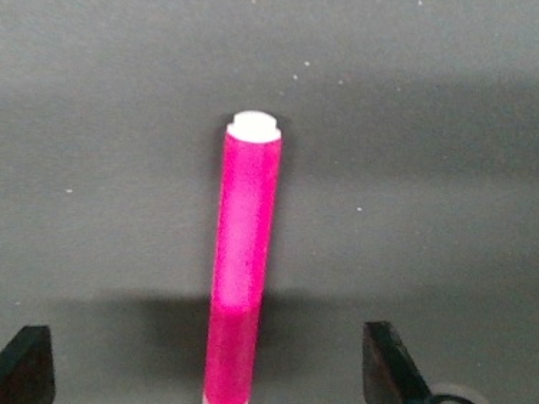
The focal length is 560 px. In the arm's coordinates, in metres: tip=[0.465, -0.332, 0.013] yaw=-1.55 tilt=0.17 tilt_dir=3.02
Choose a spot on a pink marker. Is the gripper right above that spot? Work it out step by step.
Pink marker: pixel (244, 288)
Spot straight below the gripper: (213, 340)
Gap right in the image ≈ 0.010 m
Gap up in the image ≈ 0.019 m
Image right, in the arm's axes = (cos(yaw), sin(yaw)) = (cos(-1.55), sin(-1.55)) = (0.021, -1.000)
Image up, in the arm's axes = (-sin(yaw), cos(yaw)) = (1.000, 0.021)
Move = gap right × image right + gap up × image up = 0.010 × (0.021, -1.000) + 0.019 × (1.000, 0.021) = (0.019, -0.010) m
Target = tip + move = (0.465, -0.332) + (0.019, -0.010) = (0.484, -0.342) m
Length of the move = √(0.019² + (-0.010)²) = 0.021 m
Lined up (within 0.02 m)? 0.021 ≥ 0.02, so no
